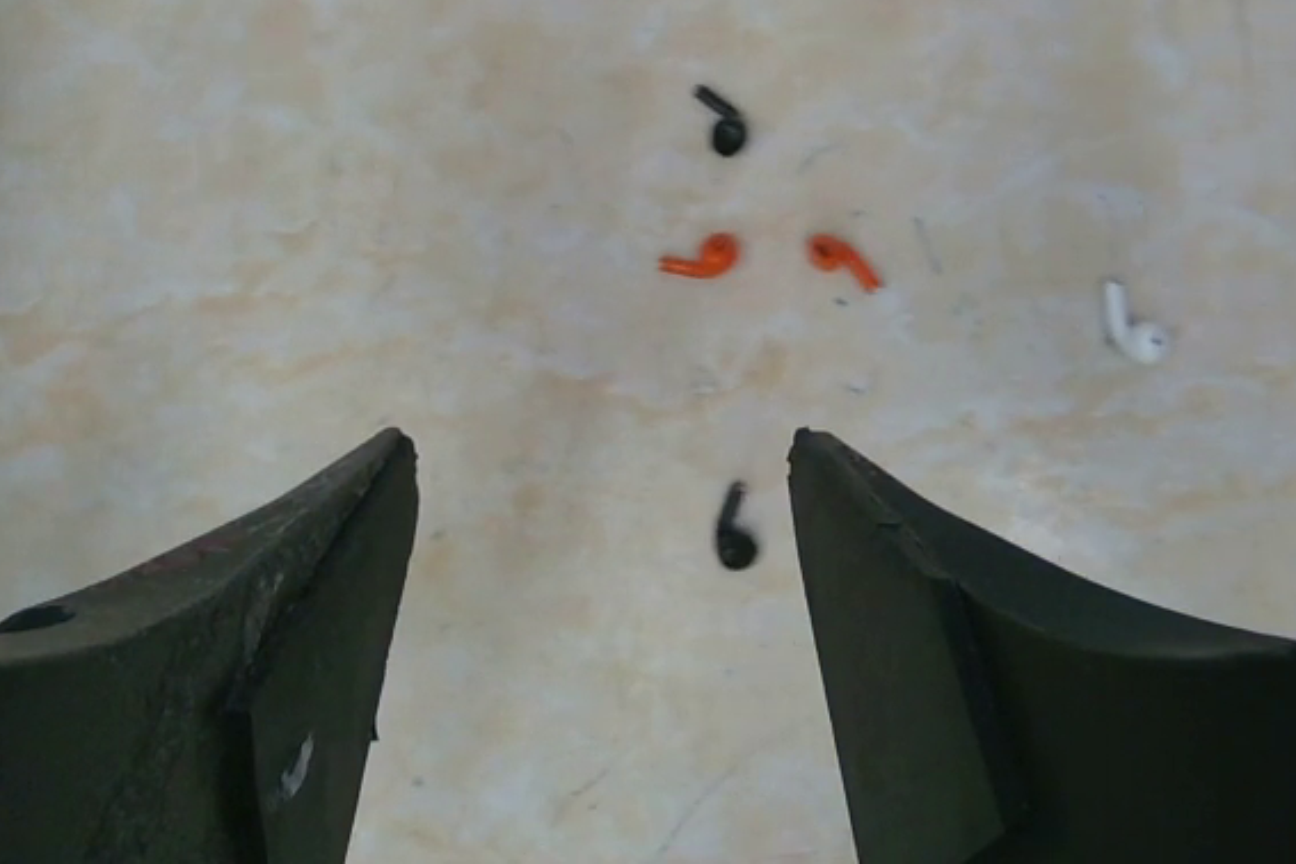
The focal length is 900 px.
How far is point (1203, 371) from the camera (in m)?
0.322
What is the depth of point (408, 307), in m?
0.385
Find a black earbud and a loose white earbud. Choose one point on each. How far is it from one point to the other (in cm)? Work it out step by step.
Black earbud: at (734, 529), depth ≈ 34.8 cm
Loose white earbud: at (1141, 344), depth ≈ 32.5 cm
Difference in the image plane ≈ 16.3 cm
Depth difference = 34.8 − 32.5 = 2.3 cm
Total distance = √(difference in the image plane² + depth difference²) = √(16.3² + 2.3²) = 16.5 cm
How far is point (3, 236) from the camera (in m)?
0.430
